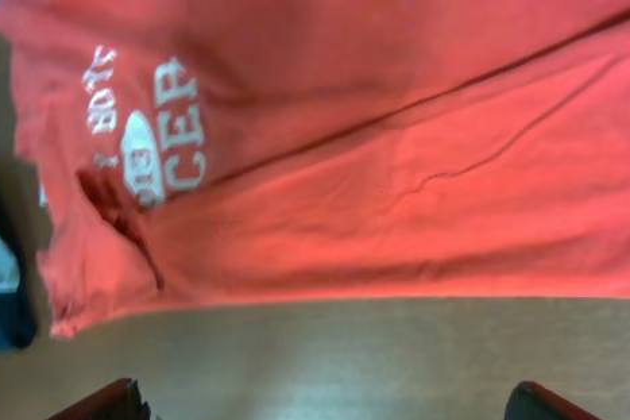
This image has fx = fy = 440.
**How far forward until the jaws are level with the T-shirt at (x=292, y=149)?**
25.9 centimetres

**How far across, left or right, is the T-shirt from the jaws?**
Left 2.7 centimetres

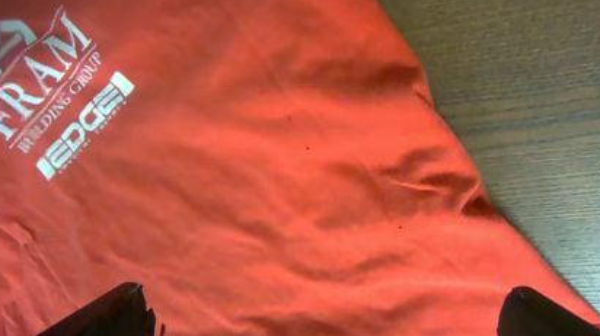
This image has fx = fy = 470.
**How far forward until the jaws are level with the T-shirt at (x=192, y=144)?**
18.9 centimetres

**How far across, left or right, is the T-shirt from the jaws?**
Left 8.1 centimetres

